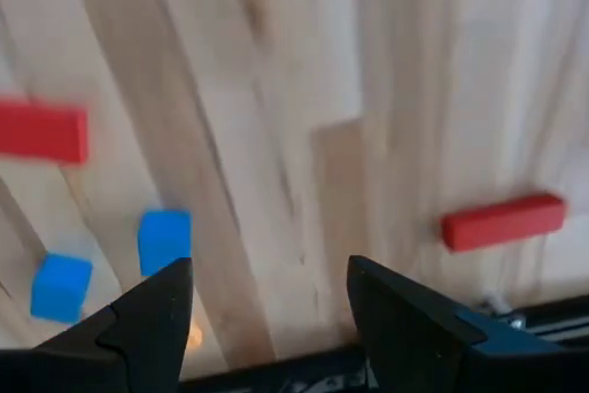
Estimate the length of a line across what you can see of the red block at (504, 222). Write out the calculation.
Real span: about 2.6 cm
Edge pixels: (500, 205), (508, 240)
Span in pixels = sqrt((508 - 500)^2 + (240 - 205)^2) = 36 px
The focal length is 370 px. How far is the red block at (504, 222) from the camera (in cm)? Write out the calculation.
Distance from the camera = focal length * real span / span in pixels = 370 * 2.6 / 36 = 26.7 cm
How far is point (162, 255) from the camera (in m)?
0.226
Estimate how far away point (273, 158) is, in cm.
23.3
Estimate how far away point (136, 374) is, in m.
0.063
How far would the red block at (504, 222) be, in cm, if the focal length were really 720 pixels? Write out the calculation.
Distance from the camera = focal length * real span / span in pixels = 720 * 2.6 / 36 = 52.0 cm
